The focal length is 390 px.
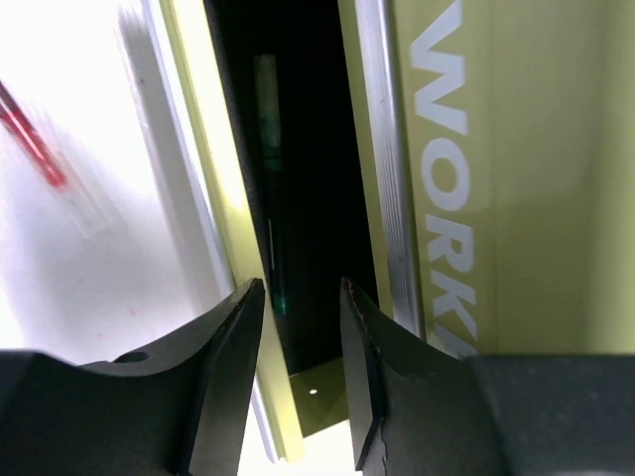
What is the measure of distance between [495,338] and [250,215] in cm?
10.0

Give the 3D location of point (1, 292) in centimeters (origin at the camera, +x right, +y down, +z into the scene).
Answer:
(-16.3, 2.5, 19.8)

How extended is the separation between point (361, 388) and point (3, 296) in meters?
0.21

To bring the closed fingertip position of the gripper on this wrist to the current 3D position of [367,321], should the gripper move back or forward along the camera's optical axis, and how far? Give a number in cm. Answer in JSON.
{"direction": "back", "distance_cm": 4.9}

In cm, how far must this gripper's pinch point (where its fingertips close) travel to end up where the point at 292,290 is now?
9.7

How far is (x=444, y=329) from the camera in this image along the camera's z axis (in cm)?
11.3

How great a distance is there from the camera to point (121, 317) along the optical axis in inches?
8.85

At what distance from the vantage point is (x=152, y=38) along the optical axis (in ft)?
0.45

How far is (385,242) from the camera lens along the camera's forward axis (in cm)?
13.4

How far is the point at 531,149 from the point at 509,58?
0.66 inches

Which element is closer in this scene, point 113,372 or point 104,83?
point 113,372

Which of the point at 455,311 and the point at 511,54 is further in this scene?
the point at 455,311

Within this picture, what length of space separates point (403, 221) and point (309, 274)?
0.438ft

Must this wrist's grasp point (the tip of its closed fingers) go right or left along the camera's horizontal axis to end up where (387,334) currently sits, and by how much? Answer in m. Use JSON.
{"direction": "right", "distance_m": 0.023}

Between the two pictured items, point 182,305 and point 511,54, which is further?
point 182,305

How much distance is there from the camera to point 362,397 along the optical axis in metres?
0.08

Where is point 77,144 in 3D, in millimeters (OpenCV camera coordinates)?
(-122, -51, 195)

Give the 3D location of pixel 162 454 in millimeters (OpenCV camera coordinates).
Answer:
(-25, 33, 61)

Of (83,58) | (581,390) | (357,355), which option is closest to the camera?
(581,390)

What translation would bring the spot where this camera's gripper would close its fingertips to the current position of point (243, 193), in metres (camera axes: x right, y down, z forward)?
(-0.023, -0.036, 0.003)

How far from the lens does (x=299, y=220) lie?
0.23 m

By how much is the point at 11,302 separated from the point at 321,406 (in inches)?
6.97

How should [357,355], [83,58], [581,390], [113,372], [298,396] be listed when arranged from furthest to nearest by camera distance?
[298,396] > [83,58] > [357,355] > [113,372] > [581,390]

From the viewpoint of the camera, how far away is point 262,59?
7.70 inches

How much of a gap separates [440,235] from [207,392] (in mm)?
67

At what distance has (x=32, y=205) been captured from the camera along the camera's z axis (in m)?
0.19

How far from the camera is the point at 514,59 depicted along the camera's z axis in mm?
68
